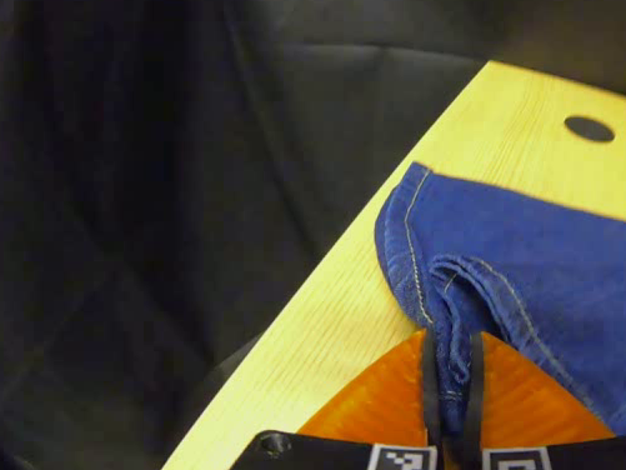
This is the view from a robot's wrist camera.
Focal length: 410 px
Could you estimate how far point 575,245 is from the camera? 19.7cm.
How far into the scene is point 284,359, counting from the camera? 17.7cm.
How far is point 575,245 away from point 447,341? 11.9cm.
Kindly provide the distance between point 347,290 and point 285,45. 46.8cm.
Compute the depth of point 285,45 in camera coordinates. 52.4cm.
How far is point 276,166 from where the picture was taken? 68.3cm.
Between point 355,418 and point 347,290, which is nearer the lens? Point 355,418.
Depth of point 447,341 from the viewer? 14.7cm.
